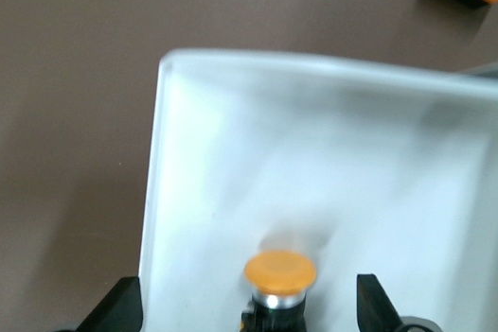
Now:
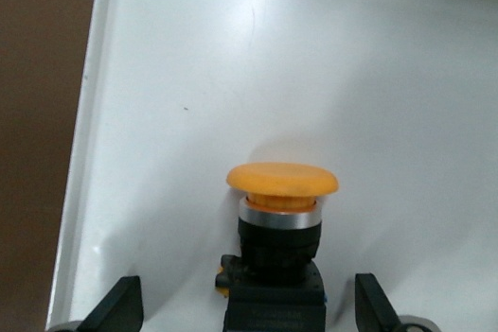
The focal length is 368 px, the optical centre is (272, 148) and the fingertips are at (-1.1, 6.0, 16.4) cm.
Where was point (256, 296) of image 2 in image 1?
out of view
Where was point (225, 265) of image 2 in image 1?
[244, 320]
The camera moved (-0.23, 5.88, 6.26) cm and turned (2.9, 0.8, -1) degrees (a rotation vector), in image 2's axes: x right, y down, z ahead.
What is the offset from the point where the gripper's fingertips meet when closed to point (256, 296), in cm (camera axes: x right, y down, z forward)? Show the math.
Same point in image 1: out of view, so can't triangulate
Estimated depth ≈ 13.2 cm
Right of the camera = (x - centre x) · depth / focal length = (256 - 272) · 13.2 / 368 = -0.6 cm
Down from the camera = (y - centre y) · depth / focal length = (296 - 148) · 13.2 / 368 = 5.3 cm
Offset = (right, down, depth) - fingertips = (-0.6, 5.3, 13.2) - (-1.1, 6.0, 16.4) = (0.5, -0.7, -3.2) cm
Between the fingers? maybe
